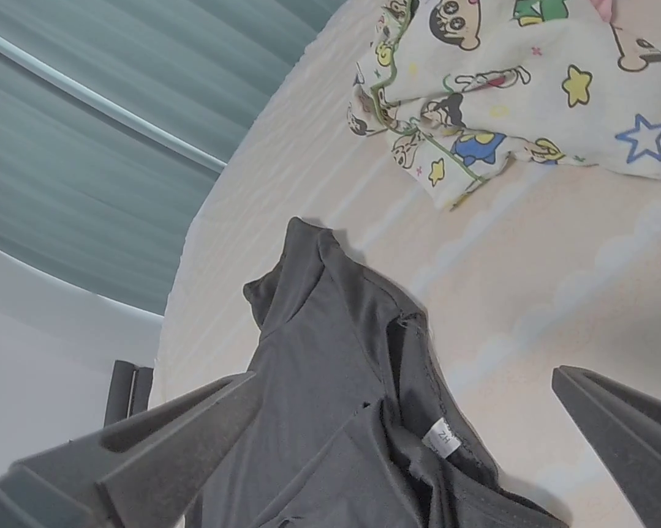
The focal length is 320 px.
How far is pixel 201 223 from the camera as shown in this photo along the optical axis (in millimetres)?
1263

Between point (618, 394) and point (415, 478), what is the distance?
0.144 meters

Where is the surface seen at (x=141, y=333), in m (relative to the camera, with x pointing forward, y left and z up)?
(2.438, 1.519, -0.574)

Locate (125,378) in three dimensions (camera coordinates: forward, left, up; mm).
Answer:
(2142, 1501, -847)

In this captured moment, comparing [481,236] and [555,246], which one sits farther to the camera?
[481,236]

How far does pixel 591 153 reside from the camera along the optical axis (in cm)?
12.1

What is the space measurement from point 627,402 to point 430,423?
0.484 feet

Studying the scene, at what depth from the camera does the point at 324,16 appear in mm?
1160

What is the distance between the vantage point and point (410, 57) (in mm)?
200

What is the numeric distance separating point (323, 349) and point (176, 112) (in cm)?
158.5

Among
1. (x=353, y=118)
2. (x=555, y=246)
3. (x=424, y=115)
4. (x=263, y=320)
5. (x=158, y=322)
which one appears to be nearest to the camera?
(x=555, y=246)

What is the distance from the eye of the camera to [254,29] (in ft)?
3.860

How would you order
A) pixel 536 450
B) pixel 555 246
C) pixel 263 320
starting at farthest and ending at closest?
pixel 263 320
pixel 555 246
pixel 536 450

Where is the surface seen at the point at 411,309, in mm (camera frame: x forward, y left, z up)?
(220, -57, -33)

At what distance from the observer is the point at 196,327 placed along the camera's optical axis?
2.476 ft

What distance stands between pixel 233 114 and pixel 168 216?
78.9cm

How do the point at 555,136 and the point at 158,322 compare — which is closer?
the point at 555,136

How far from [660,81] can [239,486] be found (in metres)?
0.521

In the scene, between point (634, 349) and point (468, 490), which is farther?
point (468, 490)

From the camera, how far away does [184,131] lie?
1501 millimetres

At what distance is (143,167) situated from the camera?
161.5cm

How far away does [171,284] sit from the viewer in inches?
92.30

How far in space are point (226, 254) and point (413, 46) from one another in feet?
2.095
